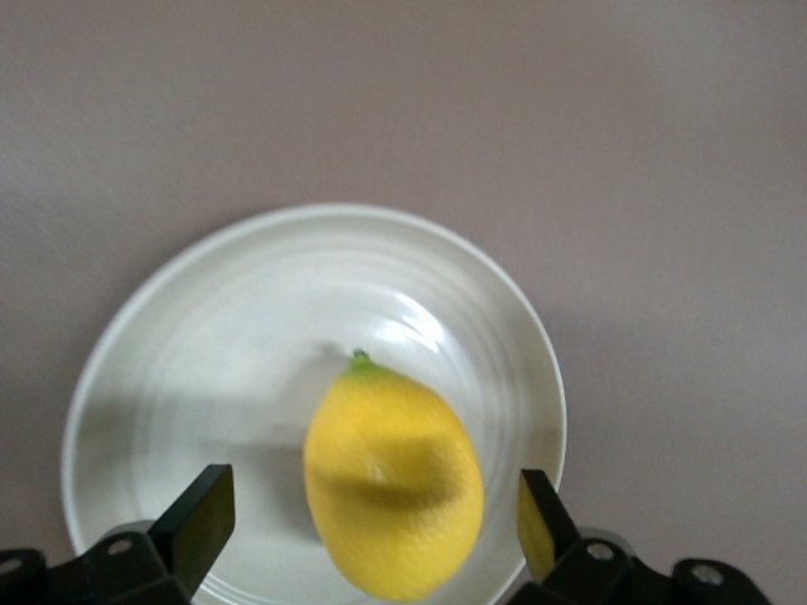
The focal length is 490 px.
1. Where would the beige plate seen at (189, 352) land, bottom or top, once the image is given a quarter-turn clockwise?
top
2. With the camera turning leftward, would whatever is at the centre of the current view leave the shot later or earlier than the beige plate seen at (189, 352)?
earlier
